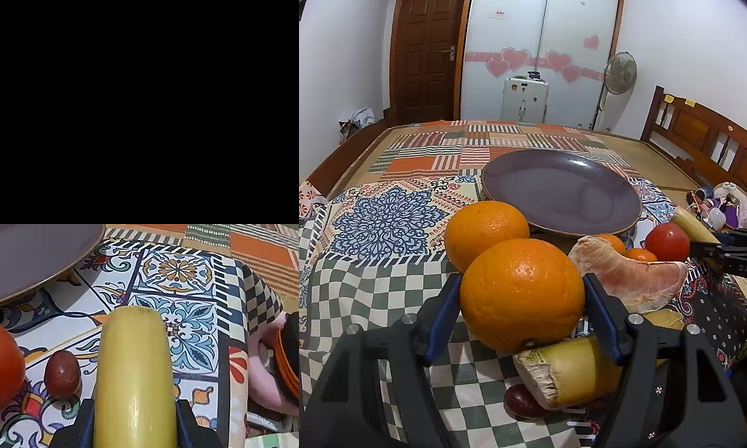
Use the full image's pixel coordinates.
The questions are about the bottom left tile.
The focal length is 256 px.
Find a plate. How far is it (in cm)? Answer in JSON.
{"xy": [4, 258], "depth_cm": 21.2}
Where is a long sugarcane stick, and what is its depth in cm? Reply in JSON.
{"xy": [134, 415], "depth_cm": 9.5}
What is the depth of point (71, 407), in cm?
13.2
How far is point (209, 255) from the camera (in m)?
0.224
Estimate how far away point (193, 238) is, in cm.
60.6
